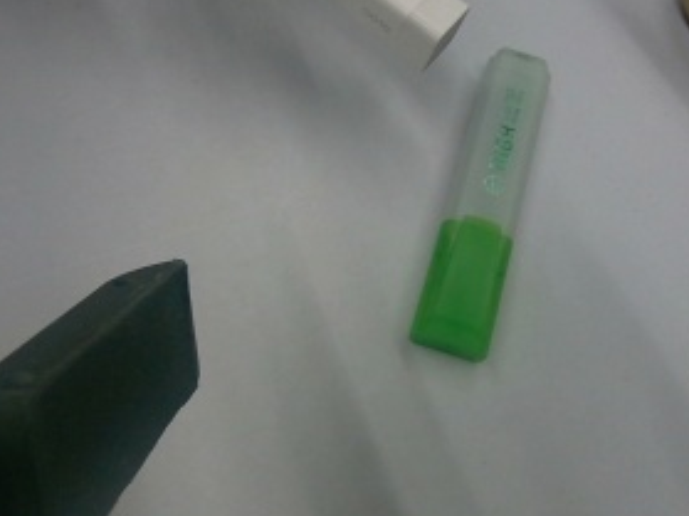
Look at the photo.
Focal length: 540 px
Measured from the camera, the highlighter is 160 mm away.
The highlighter is roughly 21 mm across.
